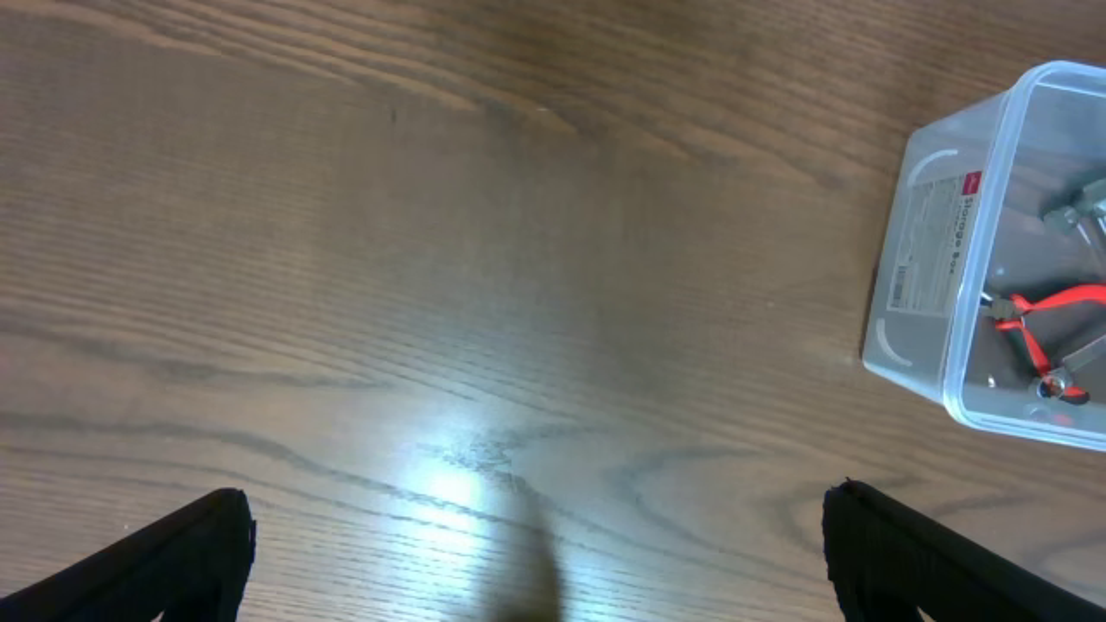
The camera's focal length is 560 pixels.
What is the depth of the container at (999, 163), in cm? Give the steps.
True size ≈ 17.4 cm
Opposite edges: (984, 101), (984, 429)
Size in pixels = 429 - 101 = 328 px
Distance = focal length * true size / size in pixels = 560 * 17.4 / 328 = 29.7 cm
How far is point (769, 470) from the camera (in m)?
0.389
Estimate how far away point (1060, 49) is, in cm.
37.4
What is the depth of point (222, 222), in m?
0.349
